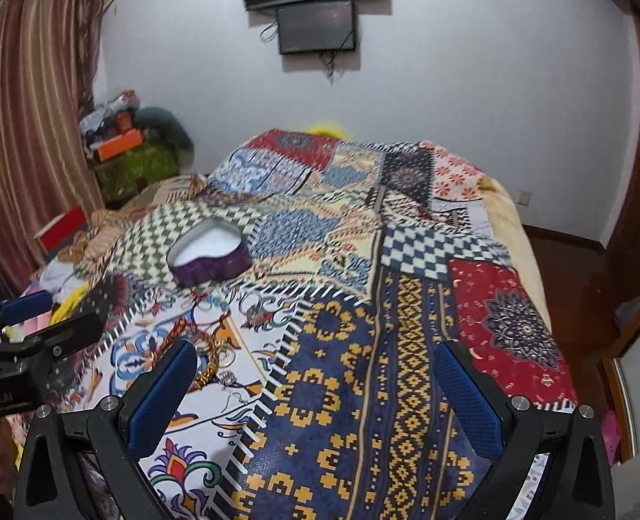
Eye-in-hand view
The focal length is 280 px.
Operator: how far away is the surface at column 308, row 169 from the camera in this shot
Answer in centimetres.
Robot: about 68.4 cm
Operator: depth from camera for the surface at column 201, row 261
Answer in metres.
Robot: about 0.289 m
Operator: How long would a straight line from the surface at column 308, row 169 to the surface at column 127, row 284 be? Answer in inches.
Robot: about 20.6 in
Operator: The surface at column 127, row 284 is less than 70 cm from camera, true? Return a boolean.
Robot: true
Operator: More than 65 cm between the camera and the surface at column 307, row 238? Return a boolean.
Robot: false
